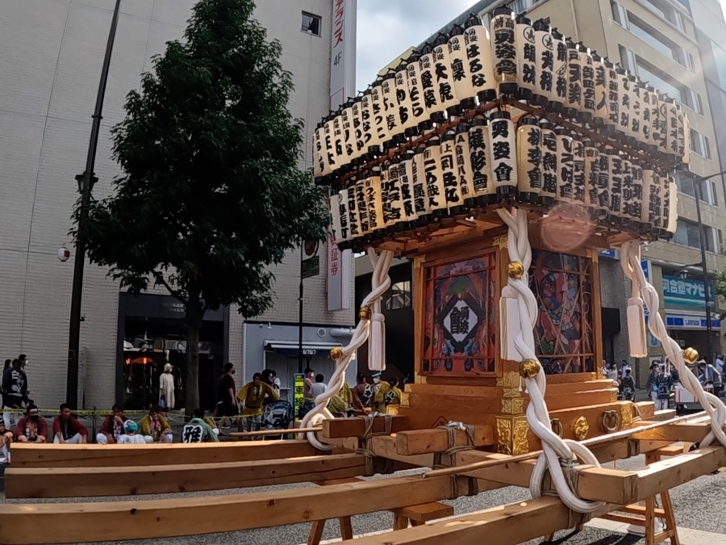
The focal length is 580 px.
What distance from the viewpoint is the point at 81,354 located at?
16524mm

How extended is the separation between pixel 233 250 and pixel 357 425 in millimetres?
7874

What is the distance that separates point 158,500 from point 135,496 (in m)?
1.80

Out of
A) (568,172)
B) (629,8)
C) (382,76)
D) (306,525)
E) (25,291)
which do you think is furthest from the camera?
(629,8)

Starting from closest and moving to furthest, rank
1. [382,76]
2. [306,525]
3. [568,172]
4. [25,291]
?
[568,172]
[382,76]
[306,525]
[25,291]

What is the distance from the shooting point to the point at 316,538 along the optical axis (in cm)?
408

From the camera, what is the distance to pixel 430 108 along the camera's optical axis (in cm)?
378

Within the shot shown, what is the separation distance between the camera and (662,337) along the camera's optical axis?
3844 mm

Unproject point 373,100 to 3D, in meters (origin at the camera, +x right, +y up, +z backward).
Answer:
(0.08, 1.24, -4.17)

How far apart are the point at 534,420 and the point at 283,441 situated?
1.87 meters

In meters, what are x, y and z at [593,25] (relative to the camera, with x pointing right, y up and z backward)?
(11.06, 11.84, -27.15)

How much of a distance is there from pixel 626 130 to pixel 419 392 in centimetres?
237

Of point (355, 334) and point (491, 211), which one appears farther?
point (355, 334)

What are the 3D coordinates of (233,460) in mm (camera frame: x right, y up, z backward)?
(-806, -1174, -3629)

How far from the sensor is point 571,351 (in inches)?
163

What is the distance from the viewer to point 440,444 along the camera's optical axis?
10.5ft

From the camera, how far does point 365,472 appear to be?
3.73m

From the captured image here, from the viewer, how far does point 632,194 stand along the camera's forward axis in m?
4.02

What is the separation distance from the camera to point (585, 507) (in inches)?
98.9

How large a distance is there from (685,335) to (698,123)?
1269 cm

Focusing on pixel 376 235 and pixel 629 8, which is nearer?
pixel 376 235

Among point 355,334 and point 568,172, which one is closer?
point 568,172

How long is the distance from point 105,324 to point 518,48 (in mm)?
16232
